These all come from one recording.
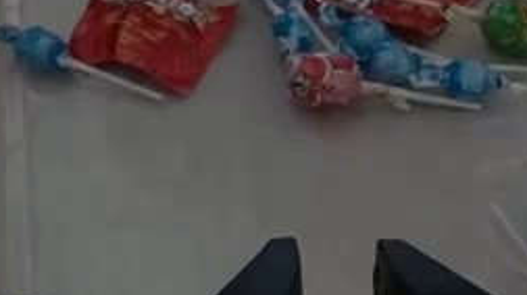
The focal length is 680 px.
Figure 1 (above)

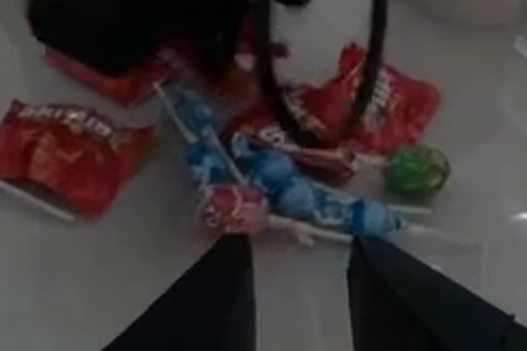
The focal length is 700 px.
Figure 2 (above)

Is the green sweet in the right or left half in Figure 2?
Right
